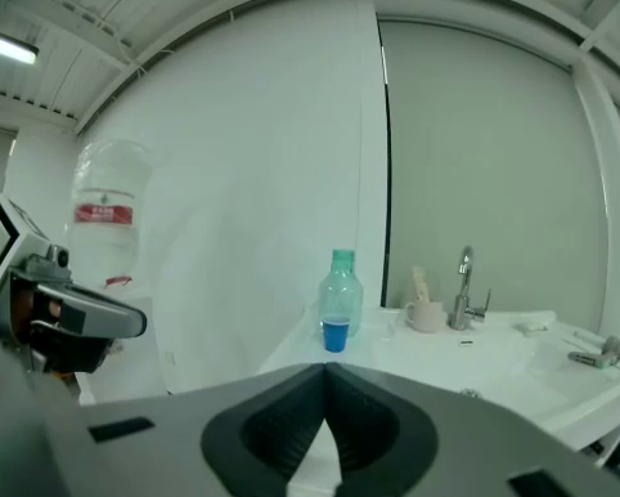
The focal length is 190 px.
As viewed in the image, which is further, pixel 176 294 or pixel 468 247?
pixel 176 294

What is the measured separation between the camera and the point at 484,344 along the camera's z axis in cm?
40.6

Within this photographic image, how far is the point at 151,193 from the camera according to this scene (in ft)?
3.14

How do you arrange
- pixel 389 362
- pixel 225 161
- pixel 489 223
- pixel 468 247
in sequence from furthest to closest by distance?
pixel 225 161, pixel 489 223, pixel 468 247, pixel 389 362

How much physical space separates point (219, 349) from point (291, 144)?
0.93 meters

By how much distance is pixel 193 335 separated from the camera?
32.51 inches

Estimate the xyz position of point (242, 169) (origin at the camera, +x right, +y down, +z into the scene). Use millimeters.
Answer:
(-282, -333, 773)

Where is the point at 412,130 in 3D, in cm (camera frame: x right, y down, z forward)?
(42.3, -50.9, 70.4)

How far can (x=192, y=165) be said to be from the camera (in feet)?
2.85

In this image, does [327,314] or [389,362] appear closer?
[389,362]

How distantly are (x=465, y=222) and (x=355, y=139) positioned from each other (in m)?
0.53

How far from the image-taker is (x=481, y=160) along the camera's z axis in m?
0.62

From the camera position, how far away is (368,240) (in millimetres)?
619

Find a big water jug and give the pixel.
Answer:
(109,204)

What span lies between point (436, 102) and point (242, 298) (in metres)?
1.21

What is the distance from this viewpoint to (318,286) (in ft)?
2.16

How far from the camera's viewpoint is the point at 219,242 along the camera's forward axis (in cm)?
79.1

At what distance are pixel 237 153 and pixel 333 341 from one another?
32.19 inches
